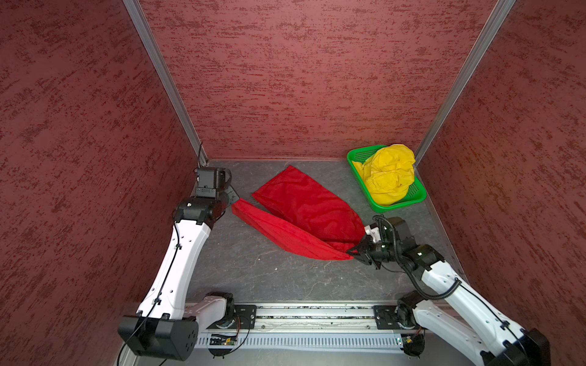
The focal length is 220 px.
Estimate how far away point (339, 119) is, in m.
1.062
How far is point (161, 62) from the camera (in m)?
0.852
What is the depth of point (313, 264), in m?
0.873
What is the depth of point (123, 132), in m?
0.709
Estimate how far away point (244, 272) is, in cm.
85.4
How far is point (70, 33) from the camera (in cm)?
54.3
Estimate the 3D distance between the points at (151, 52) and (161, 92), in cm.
14.3
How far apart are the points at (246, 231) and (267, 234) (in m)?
0.234
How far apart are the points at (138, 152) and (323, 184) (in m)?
0.785
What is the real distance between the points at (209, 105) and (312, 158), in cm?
59.1
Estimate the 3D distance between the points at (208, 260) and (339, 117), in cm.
84.7
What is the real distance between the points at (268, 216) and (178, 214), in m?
0.321
